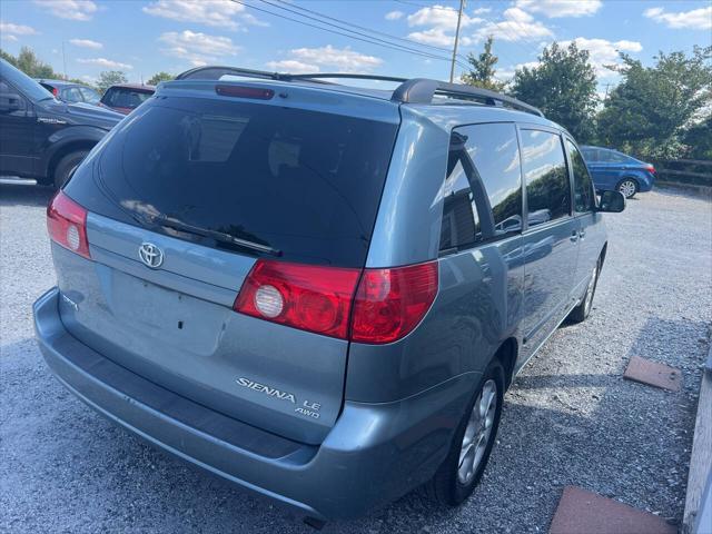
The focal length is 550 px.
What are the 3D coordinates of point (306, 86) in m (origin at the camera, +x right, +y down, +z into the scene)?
(-0.20, -0.74, 2.27)

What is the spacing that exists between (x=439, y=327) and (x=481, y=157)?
2.90 ft

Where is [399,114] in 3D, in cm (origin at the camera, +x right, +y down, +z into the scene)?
(16, -55, 200)

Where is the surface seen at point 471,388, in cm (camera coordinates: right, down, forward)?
(48, 50, 229)

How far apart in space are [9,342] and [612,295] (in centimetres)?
606

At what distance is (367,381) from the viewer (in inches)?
69.9

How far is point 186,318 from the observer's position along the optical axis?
199cm

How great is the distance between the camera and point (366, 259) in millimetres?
1774

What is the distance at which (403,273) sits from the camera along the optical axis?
5.96 feet

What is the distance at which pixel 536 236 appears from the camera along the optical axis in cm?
300

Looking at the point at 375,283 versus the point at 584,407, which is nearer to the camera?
the point at 375,283

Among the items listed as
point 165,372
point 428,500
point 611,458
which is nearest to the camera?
point 165,372

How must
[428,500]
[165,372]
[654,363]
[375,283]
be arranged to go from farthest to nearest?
[654,363] → [428,500] → [165,372] → [375,283]

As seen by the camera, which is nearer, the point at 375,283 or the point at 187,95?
the point at 375,283

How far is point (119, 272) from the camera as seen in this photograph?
216cm

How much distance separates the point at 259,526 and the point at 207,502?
28cm

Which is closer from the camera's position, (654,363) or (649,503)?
(649,503)

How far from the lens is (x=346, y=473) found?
1.77 m

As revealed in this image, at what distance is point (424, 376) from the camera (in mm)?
1947

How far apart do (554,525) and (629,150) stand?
28355 mm

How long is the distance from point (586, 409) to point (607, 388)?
45 cm

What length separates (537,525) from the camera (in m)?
2.58

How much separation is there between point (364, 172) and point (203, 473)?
123cm
